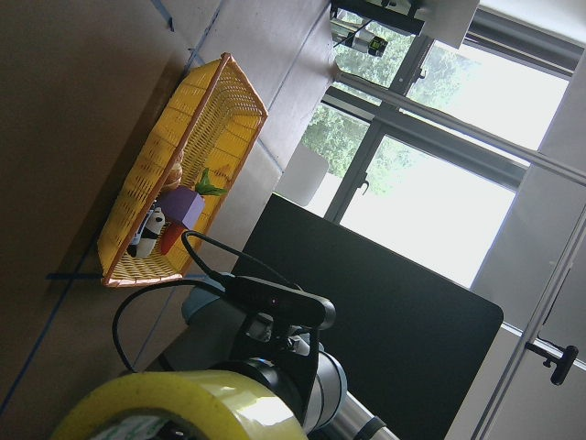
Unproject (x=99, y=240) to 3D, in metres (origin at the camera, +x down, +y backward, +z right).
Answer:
(0.028, -0.662, -0.302)

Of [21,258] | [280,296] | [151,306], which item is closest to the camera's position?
[280,296]

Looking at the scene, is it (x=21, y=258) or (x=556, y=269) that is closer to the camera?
(x=21, y=258)

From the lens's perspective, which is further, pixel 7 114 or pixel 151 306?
pixel 151 306

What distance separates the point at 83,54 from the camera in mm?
483

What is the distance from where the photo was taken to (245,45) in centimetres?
82.1

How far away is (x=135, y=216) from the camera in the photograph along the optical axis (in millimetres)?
632

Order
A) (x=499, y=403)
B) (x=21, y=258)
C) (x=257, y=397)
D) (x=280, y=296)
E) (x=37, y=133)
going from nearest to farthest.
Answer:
(x=257, y=397)
(x=280, y=296)
(x=37, y=133)
(x=21, y=258)
(x=499, y=403)

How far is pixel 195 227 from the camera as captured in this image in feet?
2.935

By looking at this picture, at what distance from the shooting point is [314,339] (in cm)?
33.6

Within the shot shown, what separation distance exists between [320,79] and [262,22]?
0.571m

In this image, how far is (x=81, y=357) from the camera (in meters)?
0.794

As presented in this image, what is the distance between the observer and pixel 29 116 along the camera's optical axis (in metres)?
0.456

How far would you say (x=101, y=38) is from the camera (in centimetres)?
49.5

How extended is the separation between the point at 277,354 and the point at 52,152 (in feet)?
1.221

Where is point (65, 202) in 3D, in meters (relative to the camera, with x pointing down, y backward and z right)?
(-0.027, -0.567, -0.304)

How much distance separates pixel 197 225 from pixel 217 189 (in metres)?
0.100

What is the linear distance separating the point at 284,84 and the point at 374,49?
0.476 meters

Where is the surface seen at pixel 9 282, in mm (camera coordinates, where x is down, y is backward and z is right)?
(77, -540, -361)

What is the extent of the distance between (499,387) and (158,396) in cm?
136.7

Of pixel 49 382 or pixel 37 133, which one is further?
pixel 49 382

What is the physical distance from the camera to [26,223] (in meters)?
0.520

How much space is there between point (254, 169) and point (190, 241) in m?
0.369
